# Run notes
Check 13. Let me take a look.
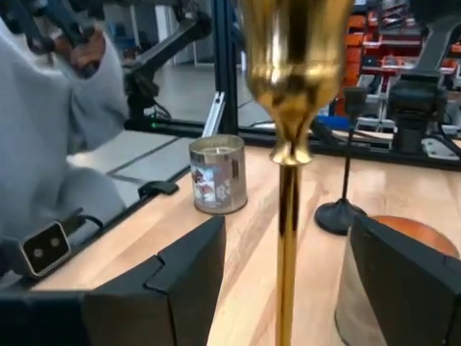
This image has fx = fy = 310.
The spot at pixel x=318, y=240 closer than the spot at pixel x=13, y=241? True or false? False
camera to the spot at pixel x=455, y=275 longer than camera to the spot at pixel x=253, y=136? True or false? False
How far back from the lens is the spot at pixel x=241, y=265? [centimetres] 32.7 centimeters
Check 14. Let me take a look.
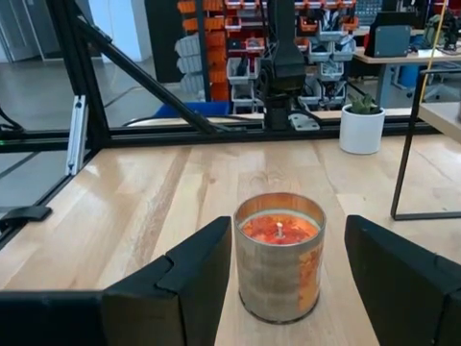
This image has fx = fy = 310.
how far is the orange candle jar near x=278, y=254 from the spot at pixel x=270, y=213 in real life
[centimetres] 5.5 centimeters
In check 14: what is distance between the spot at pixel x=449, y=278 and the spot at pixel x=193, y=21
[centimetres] 266.0 centimeters
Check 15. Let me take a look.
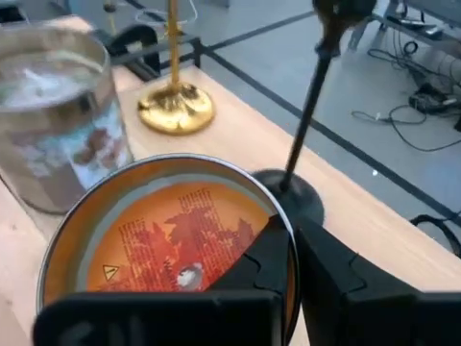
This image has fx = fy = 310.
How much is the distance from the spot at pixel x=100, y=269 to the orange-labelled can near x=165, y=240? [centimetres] 2.8 centimeters
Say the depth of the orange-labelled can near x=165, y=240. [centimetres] 12.6 centimeters
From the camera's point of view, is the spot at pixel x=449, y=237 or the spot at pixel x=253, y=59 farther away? The spot at pixel x=253, y=59
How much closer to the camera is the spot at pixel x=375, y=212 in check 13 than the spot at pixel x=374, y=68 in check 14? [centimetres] 188.0 centimeters
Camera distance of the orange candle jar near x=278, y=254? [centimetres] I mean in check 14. 22.4 centimeters
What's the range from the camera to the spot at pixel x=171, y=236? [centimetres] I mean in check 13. 38.2 centimeters
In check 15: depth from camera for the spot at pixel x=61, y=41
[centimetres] 16.9 centimeters
